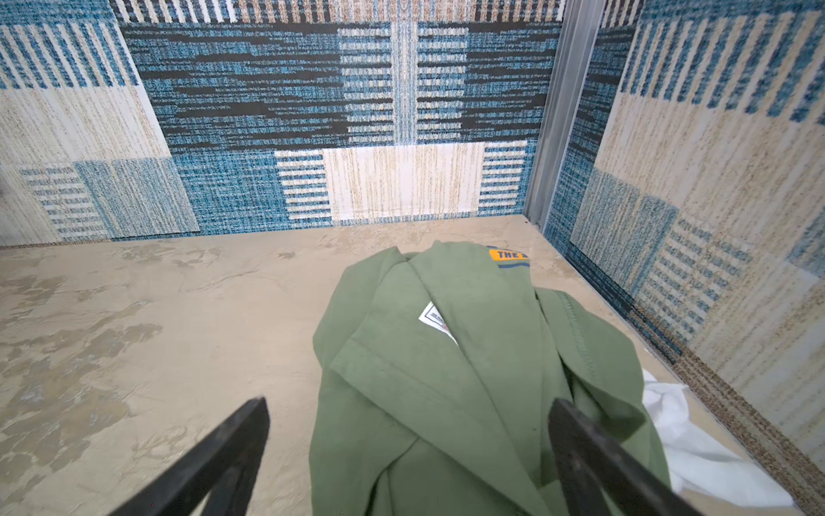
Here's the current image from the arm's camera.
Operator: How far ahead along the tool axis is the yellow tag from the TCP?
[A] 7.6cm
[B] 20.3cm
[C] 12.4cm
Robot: C
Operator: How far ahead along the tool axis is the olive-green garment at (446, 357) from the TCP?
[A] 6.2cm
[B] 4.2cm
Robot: A
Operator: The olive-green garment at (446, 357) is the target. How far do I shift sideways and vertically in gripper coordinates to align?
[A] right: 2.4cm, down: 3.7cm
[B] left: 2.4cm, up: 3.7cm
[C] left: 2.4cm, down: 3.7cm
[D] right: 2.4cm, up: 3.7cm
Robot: A
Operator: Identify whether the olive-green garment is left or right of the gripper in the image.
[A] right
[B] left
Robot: A
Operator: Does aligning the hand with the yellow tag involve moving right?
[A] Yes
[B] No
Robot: A
